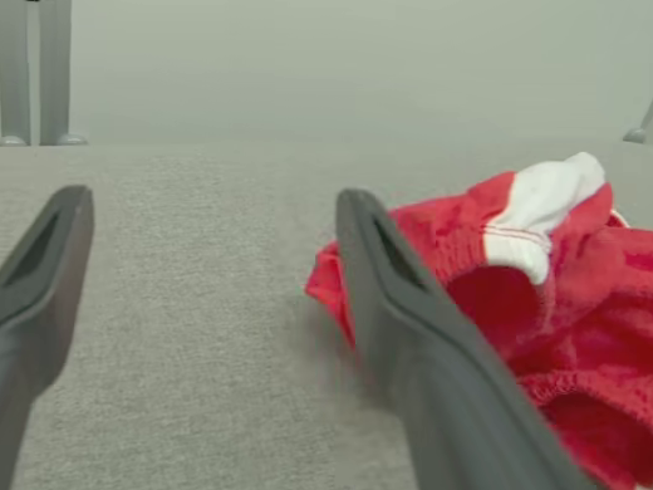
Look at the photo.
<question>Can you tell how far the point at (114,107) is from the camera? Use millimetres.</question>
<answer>713 millimetres.</answer>
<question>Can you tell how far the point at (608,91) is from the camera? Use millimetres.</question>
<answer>1079 millimetres.</answer>
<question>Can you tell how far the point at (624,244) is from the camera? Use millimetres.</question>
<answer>301 millimetres.</answer>
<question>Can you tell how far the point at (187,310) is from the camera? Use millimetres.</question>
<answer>291 millimetres.</answer>
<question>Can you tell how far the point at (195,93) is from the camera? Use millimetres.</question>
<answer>748 millimetres.</answer>
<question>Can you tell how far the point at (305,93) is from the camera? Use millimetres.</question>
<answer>820 millimetres.</answer>
